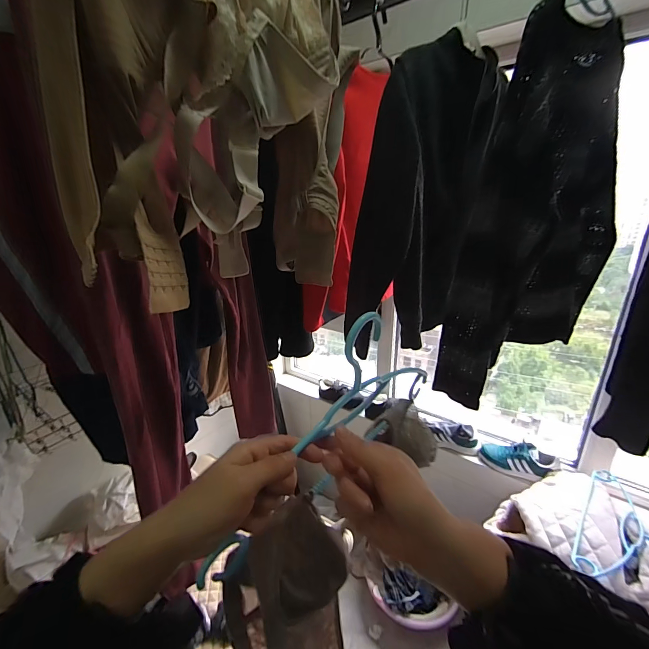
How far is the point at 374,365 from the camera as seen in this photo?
1.58m

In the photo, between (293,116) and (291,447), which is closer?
(291,447)

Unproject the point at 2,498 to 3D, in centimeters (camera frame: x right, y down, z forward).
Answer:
(-76.7, 41.4, 80.5)

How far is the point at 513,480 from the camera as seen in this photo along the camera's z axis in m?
1.25

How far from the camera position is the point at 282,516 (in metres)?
0.33

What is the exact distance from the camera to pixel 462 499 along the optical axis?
1.38 meters

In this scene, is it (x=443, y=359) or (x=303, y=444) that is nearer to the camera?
(x=303, y=444)

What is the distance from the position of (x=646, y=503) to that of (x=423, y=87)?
1.52 meters

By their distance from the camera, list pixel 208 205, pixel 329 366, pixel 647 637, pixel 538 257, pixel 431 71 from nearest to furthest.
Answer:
1. pixel 647 637
2. pixel 208 205
3. pixel 538 257
4. pixel 431 71
5. pixel 329 366

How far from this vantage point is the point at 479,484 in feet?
4.40

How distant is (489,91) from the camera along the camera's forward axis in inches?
26.63

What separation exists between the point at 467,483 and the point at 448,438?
0.20 metres

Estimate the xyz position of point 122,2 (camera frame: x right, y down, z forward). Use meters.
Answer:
(-0.153, -0.244, 0.256)

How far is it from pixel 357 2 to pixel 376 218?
1.732ft

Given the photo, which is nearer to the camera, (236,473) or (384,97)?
(236,473)

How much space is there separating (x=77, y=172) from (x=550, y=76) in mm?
616

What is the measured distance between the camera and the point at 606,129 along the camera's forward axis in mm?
685

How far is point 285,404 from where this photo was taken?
6.150 feet

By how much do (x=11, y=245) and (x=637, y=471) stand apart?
1.83 metres

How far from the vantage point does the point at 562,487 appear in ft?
3.28

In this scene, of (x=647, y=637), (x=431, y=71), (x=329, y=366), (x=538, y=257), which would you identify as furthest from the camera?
(x=329, y=366)

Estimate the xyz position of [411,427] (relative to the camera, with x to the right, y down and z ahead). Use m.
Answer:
(0.126, 0.150, 0.490)

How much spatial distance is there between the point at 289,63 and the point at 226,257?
234mm
